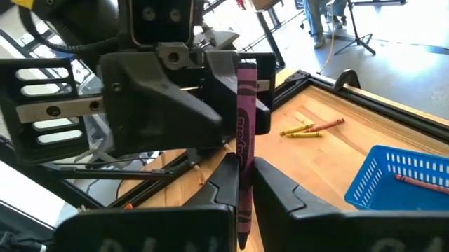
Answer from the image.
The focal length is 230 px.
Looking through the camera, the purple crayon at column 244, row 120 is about 9.7 cm away.
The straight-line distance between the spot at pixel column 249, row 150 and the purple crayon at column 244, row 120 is 1.4 cm.
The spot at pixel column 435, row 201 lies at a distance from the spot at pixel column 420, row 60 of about 199.9 cm.
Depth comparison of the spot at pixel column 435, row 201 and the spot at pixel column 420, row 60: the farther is the spot at pixel column 420, row 60.
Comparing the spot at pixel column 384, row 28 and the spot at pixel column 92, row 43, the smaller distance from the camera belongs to the spot at pixel column 92, row 43.
